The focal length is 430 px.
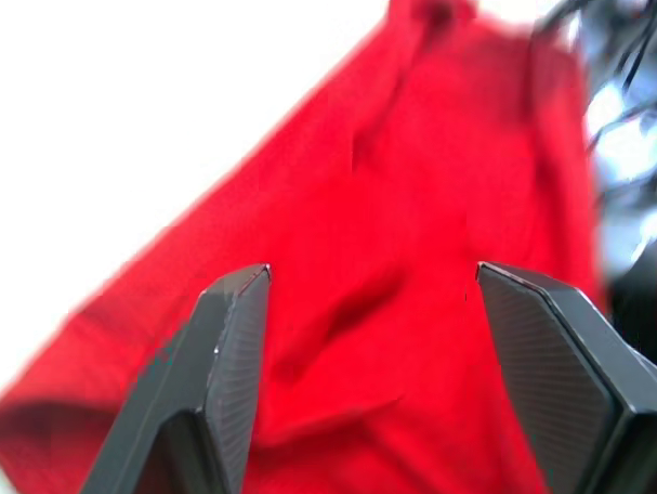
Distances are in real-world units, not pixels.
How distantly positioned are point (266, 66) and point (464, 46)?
0.154 m

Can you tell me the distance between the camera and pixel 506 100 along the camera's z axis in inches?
11.24

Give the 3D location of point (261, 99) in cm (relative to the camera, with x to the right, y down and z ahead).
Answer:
(-3.6, -7.9, 22.6)

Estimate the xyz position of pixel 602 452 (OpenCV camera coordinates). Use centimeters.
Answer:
(3.9, 2.9, 6.1)

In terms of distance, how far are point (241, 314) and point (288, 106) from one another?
173 mm

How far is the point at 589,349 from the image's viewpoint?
6.3 cm

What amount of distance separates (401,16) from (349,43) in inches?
2.28

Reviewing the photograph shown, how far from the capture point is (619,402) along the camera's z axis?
0.189ft

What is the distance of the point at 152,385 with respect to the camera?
62 millimetres

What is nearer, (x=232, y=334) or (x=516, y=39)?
(x=232, y=334)

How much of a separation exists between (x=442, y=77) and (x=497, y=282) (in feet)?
0.759

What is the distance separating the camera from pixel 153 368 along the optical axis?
64mm

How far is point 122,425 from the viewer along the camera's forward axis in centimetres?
5.7

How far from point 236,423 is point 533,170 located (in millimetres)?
242

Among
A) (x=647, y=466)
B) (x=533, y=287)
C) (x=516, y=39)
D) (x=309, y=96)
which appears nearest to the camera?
(x=647, y=466)

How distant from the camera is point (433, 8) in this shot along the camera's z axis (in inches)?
12.39

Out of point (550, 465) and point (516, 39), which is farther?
point (516, 39)

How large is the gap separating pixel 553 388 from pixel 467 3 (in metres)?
0.344

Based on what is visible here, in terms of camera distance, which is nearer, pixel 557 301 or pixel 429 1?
pixel 557 301

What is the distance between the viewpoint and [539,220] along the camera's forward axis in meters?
0.234

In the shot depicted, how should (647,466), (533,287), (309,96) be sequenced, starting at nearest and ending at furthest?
(647,466), (533,287), (309,96)

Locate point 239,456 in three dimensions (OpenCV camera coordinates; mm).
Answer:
(-15, 34, 70)

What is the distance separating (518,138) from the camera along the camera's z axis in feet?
0.875
